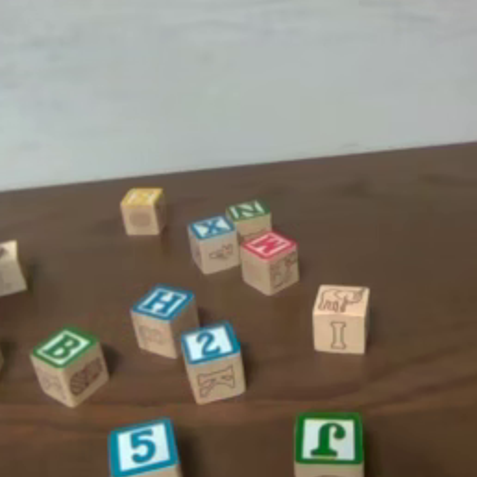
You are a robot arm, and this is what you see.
Find the true width of the green block at (328, 433).
a. 30 millimeters b. 14 millimeters c. 65 millimeters
a

